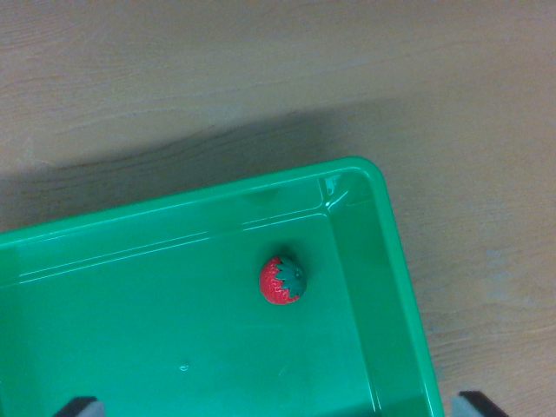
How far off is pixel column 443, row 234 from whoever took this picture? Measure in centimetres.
About 54 centimetres from the camera.
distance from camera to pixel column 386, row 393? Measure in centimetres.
Depth: 49 centimetres.
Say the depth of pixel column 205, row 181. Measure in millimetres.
Around 533 millimetres.
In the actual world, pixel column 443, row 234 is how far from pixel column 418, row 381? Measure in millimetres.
About 183 millimetres apart.
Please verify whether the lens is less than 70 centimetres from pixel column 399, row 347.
yes
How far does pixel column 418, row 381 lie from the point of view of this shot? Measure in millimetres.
It's roughly 403 millimetres from the lens.
